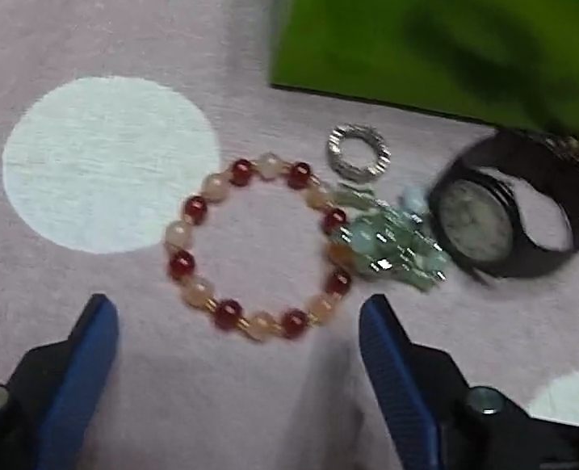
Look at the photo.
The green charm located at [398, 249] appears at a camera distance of 15.2 cm.
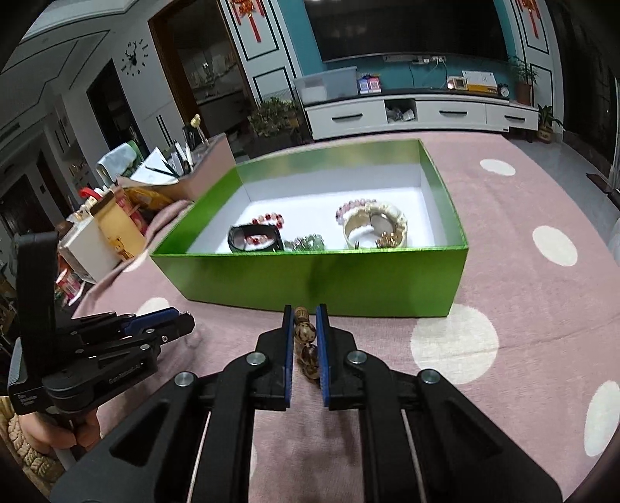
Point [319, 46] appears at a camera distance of 139.3 cm.
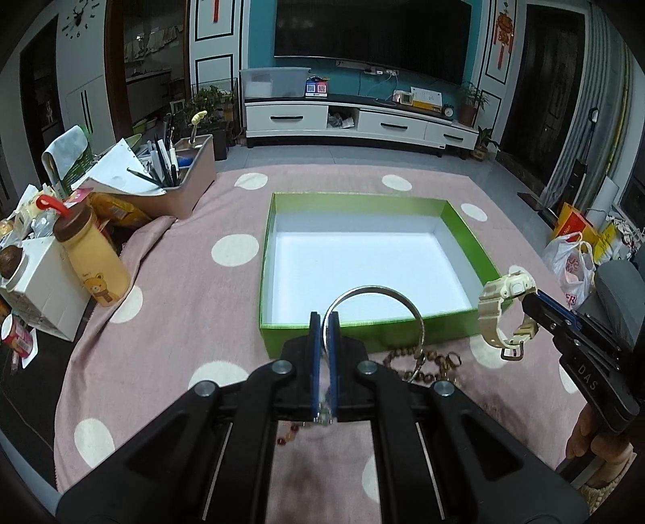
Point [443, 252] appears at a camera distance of 37.4 cm.
